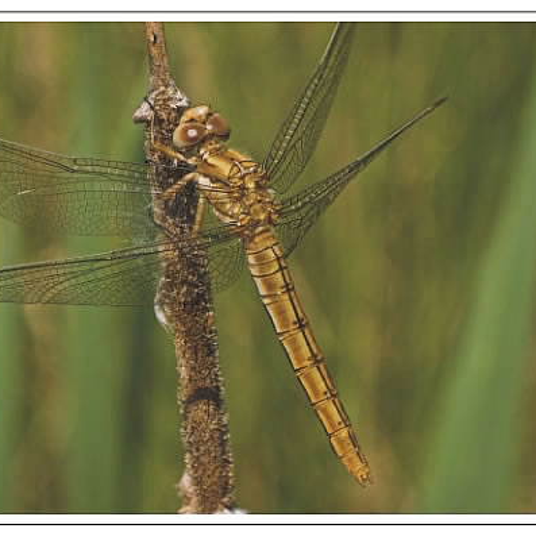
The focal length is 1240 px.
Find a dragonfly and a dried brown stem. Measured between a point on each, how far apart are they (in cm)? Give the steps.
Dragonfly: at (131, 218), depth ≈ 13.2 cm
Dried brown stem: at (186, 303), depth ≈ 11.4 cm
Gap in the image plane ≈ 1.0 cm
Depth gap = 13.2 - 11.4 = 1.8 cm
Distance = √(gap in the image plane² + depth gap²) = √(1.0² + 1.8²) = 2.1 cm
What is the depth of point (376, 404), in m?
0.191
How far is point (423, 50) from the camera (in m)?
0.190
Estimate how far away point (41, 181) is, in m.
0.136
